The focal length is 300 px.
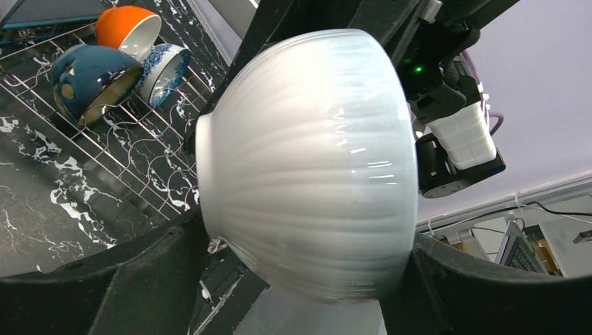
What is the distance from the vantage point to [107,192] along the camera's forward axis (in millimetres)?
459

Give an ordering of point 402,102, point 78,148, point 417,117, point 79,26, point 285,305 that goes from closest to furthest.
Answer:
point 402,102, point 417,117, point 78,148, point 79,26, point 285,305

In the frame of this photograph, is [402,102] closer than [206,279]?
Yes

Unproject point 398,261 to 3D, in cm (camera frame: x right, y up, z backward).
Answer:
(3.2, -2.7, -9.0)

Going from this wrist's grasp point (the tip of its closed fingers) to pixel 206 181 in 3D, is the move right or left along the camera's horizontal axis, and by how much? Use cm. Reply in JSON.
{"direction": "left", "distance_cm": 2.8}

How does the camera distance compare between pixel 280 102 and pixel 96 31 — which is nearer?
pixel 280 102

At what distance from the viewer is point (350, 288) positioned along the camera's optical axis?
0.317 ft

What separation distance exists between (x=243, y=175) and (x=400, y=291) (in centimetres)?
6.1

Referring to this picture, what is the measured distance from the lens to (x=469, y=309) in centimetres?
5.8

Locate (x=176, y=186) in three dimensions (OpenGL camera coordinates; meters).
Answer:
(-0.210, -0.030, -0.556)

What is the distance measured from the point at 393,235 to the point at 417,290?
1.6 centimetres

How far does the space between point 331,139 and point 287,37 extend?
89 millimetres

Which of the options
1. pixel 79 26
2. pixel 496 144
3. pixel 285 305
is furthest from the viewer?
pixel 496 144

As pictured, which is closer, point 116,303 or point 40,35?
point 116,303

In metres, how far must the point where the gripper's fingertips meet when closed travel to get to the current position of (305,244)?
0.057

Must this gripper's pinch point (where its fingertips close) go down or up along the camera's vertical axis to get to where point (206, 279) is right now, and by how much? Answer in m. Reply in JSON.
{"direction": "down", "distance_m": 0.175}

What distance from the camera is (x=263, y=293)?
0.611m

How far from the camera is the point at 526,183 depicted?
714mm

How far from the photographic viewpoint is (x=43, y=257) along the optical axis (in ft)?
1.217

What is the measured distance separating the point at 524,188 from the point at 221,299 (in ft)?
2.402

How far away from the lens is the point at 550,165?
675 millimetres

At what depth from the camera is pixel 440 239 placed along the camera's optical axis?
819 millimetres

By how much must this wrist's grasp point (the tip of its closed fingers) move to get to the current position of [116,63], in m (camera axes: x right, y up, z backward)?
(-0.218, 0.152, -0.228)

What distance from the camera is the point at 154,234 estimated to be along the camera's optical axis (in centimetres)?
9.7

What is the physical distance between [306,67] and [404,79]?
191mm

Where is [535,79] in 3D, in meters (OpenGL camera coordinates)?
(0.504, 0.186, -0.612)

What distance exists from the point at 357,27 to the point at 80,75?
14.01 inches
